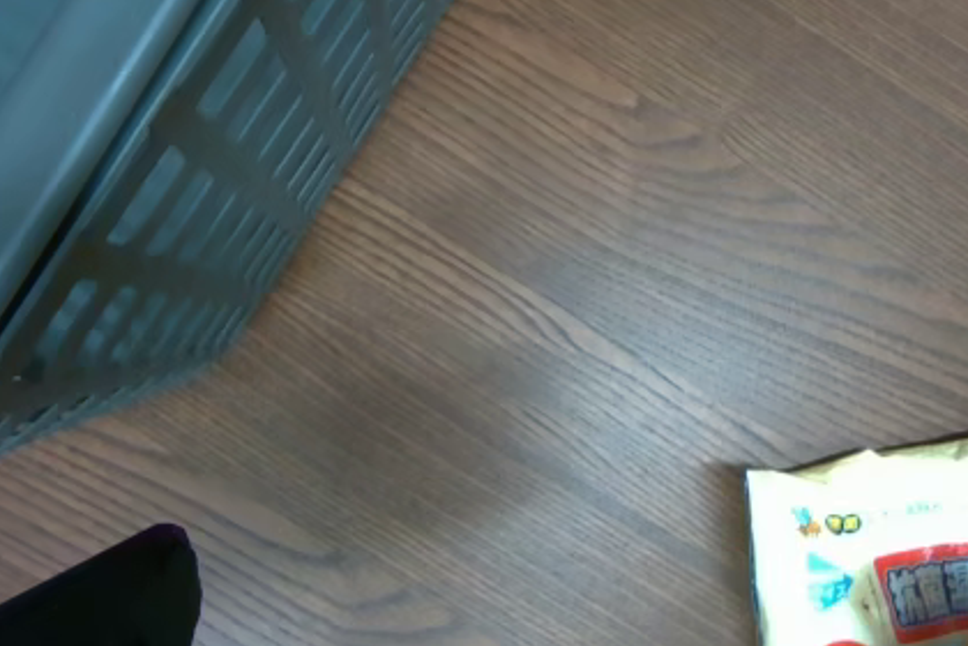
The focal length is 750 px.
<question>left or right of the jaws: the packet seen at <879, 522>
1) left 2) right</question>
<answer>2) right</answer>
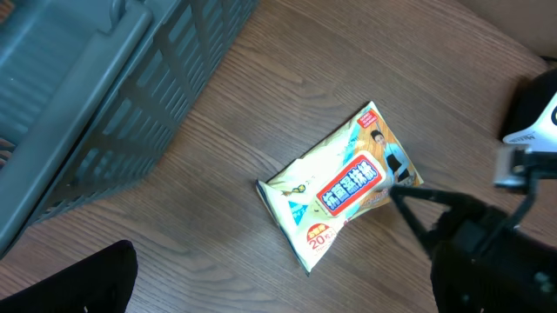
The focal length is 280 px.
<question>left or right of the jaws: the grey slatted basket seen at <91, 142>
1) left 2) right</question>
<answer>1) left</answer>
